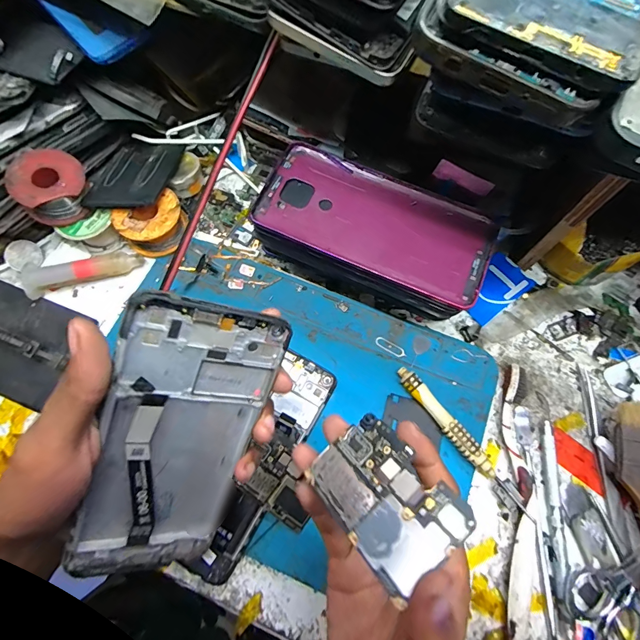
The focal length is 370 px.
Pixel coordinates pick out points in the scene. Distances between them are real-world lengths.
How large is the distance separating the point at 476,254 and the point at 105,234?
0.300 metres

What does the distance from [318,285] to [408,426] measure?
16.3 cm

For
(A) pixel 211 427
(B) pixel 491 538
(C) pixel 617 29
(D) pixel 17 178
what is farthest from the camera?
(D) pixel 17 178

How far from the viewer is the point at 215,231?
332mm

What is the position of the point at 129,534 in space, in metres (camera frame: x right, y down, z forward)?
(-0.099, 0.111, 0.193)

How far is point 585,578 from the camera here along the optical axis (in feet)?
0.815

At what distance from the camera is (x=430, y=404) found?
27.0cm

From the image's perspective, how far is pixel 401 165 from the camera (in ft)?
0.964

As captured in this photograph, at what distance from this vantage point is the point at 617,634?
0.236 m

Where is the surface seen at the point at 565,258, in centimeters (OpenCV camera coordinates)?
(19.5, -4.9, 29.7)

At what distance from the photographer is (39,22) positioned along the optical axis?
300 mm

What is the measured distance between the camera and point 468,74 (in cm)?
14.3

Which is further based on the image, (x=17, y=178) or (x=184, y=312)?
(x=17, y=178)

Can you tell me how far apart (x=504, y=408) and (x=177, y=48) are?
0.382m

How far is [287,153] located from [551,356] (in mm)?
259

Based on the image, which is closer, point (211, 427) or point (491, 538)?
point (211, 427)

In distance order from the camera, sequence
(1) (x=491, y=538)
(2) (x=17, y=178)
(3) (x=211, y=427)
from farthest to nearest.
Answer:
1. (2) (x=17, y=178)
2. (1) (x=491, y=538)
3. (3) (x=211, y=427)

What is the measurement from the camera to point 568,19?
0.132 m

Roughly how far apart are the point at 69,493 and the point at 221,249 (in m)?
0.217

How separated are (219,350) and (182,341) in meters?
0.018

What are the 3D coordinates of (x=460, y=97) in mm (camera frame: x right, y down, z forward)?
(61, -96, 162)

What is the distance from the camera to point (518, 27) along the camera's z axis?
131 millimetres

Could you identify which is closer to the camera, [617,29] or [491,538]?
[617,29]
